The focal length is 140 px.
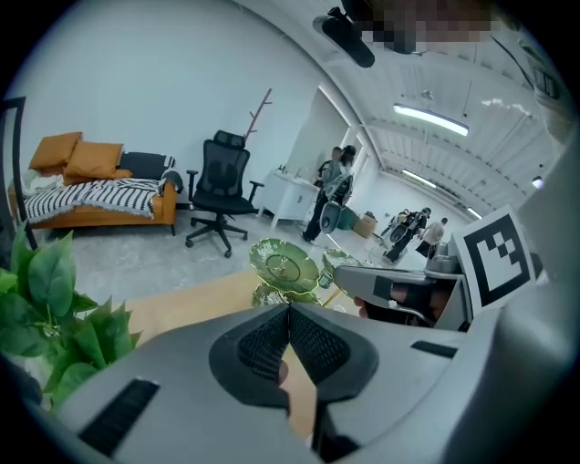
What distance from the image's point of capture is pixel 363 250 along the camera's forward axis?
2.854 metres

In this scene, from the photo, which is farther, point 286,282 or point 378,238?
point 378,238

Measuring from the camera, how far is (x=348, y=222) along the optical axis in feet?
12.141

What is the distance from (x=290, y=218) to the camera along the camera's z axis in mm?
2273

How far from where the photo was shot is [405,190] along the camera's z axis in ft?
12.985

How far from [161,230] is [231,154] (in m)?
1.077

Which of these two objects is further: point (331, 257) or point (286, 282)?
point (286, 282)

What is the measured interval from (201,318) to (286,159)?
7.715 feet

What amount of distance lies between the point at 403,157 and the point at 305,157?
11.323ft

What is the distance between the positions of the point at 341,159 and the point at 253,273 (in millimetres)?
1863

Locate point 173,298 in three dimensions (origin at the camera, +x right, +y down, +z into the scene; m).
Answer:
(-0.329, 0.188, 0.297)

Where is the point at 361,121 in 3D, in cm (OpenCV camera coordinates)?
(170.0, -263.0, 256.4)

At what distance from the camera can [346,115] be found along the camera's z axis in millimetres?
2413

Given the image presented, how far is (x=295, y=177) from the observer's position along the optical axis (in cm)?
239.4

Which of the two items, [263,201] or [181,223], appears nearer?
[181,223]

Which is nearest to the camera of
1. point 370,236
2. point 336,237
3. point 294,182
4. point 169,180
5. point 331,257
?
point 331,257

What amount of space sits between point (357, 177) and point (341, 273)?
15.912 ft

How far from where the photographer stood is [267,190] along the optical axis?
2162mm

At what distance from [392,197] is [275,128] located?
15.250 ft

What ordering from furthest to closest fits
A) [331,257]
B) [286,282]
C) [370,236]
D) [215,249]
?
[370,236] → [215,249] → [286,282] → [331,257]

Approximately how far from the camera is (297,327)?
0.091m

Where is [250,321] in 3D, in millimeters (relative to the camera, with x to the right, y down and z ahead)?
(-25, 57, 77)

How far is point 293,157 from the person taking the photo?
222.3 centimetres
